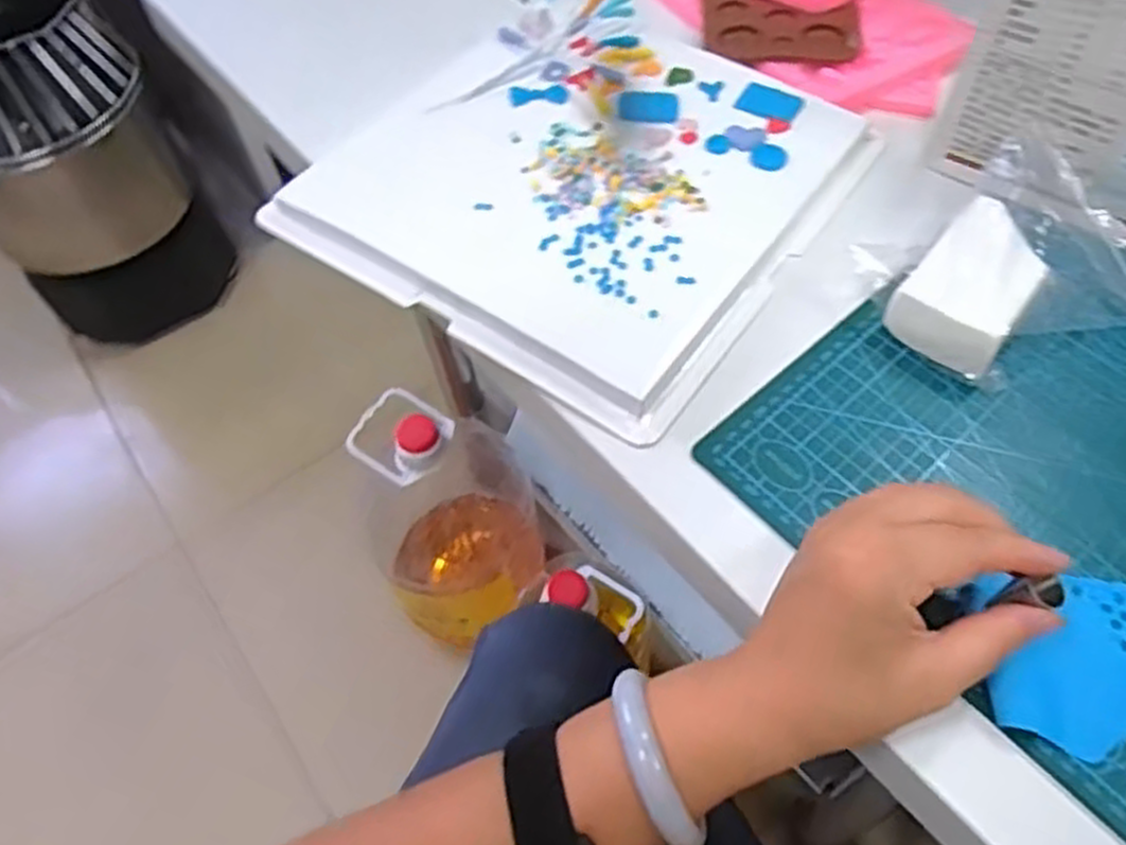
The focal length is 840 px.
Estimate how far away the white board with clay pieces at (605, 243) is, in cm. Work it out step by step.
Edge pixels: (259, 220), (876, 145)
True size ≈ 36.5 cm
Size in pixels = √((876 - 259)² + (220 - 145)²) = 622 px
Distance = focal length × true size / size in pixels = 840 × 36.5 / 622 = 49.3 cm
